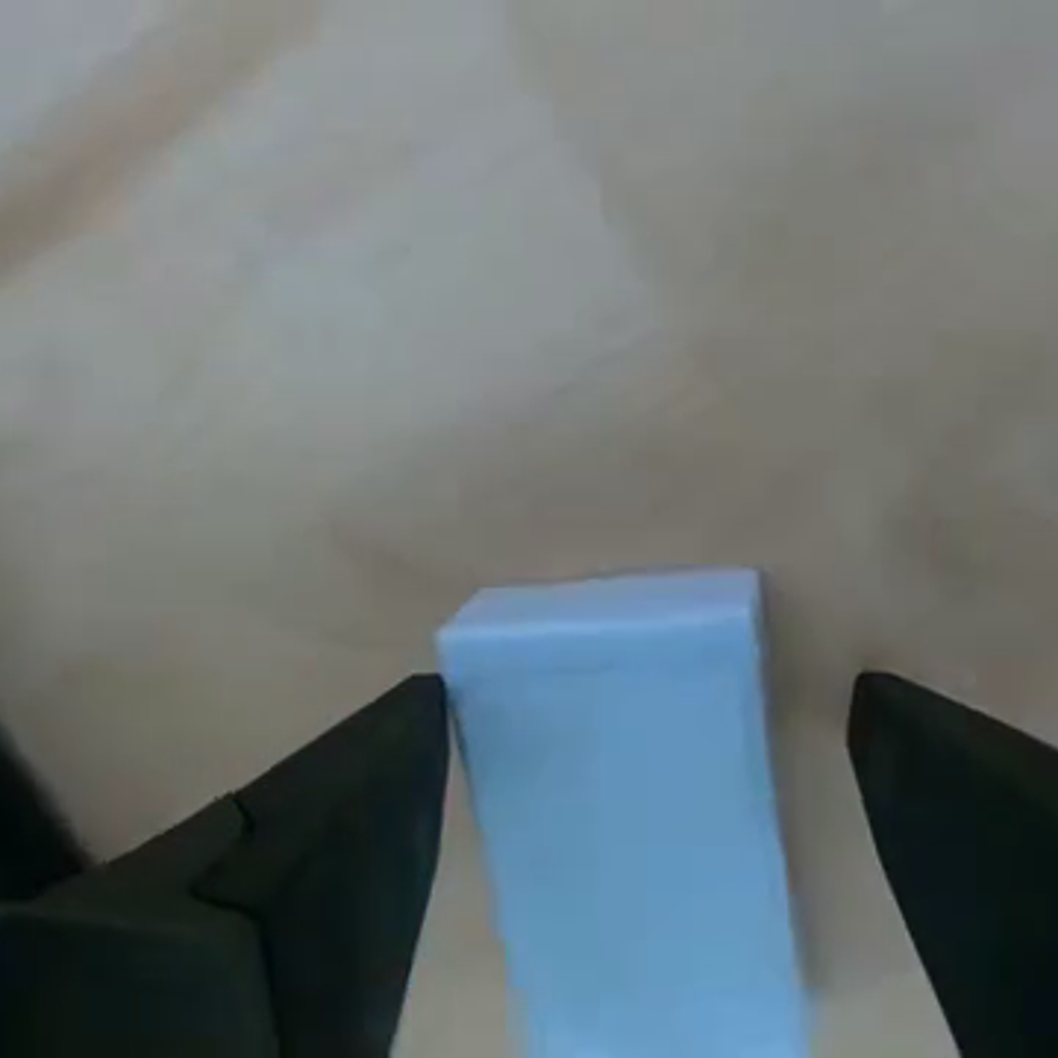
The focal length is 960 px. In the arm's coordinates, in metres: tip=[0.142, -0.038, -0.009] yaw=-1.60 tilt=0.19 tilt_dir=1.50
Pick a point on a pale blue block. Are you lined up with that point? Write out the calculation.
Pale blue block: at (615, 797)
Where the gripper would land: (648, 705)
Offset right in the picture ≈ -0.003 m
Offset up in the picture ≈ -0.009 m
Picture right, in the arm's axes = (cos(yaw), sin(yaw)) = (cos(-1.60), sin(-1.60)) = (-0.029, -1.000)
Picture up, in the arm's axes = (-sin(yaw), cos(yaw)) = (1.000, -0.029)
Move = offset right × picture right + offset up × picture up = -0.003 × (-0.029, -1.000) + (-0.009) × (1.000, -0.029) = (-0.009, 0.003) m
Target = tip + move = (0.142, -0.038) + (-0.009, 0.003) = (0.133, -0.035) m
Distance to move = √((-0.009)² + 0.003²) = 0.009 m
Lined up (within 0.02 m)? 0.009 < 0.02, so yes
